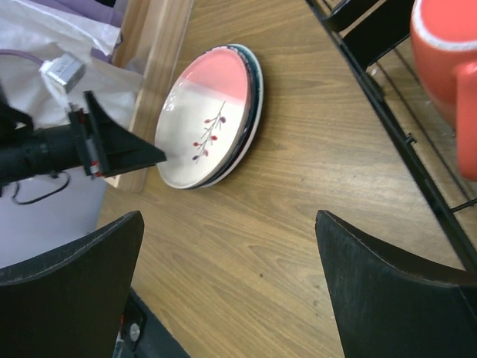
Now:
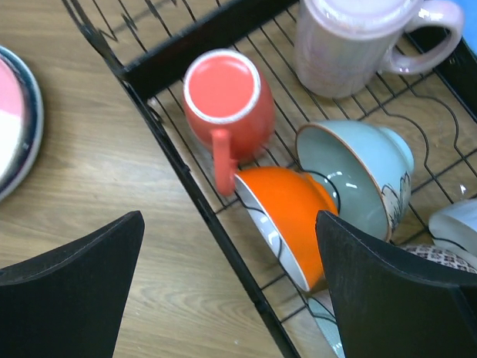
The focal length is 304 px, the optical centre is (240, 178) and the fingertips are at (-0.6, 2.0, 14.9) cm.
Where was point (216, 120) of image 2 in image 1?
[463, 47]
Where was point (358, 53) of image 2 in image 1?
out of view
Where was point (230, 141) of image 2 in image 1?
out of view
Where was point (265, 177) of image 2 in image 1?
out of view
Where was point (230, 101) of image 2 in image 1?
out of view
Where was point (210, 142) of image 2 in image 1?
[453, 93]
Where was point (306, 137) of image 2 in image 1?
out of view
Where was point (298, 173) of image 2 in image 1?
out of view
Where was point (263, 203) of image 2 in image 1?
out of view
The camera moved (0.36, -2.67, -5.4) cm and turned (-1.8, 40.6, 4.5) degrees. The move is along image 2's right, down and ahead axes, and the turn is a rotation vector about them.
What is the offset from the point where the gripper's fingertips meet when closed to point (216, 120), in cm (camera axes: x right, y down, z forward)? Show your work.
Same point in image 1: (463, 47)
Lens distortion: small
With the camera's turn undone = (463, 47) rotated by (1.8, -40.6, -4.5) degrees = (209, 54)
Disparity in y = 54 − 120 = -66 px
Pixels from centre = 54 − 178 = -124 px
Depth = (focal length × move down − pixels from centre × move ahead) / disparity = (304 × (-2.67) − (-124) × (-5.4)) / (-66) = (-811.68 − 669.6) / (-66) = -1481.28 / (-66) = 22.4 cm
Right of the camera = (x − centre x) × depth / focal length = (216 − 240) × 22.4 / 304 = -1.8 cm
Down from the camera = (y − centre y) × depth / focal length = (120 − 178) × 22.4 / 304 = -4.3 cm
Offset = (right, down, depth) − fingertips = (-1.8, -4.3, 22.4) − (-0.6, 2.0, 14.9) = (-1.2, -6.3, 7.5) cm
Between the fingers? no
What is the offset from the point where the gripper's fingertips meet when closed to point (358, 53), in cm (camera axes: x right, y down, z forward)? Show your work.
Same point in image 1: out of view, so can't triangulate
Depth by eye ≈ 22.6 cm
Right of the camera ≈ 8.9 cm
Down from the camera ≈ -9.4 cm
Offset = (right, down, depth) − fingertips = (8.9, -9.4, 22.6) − (-0.6, 2.0, 14.9) = (9.5, -11.4, 7.7) cm
Between the fingers? no
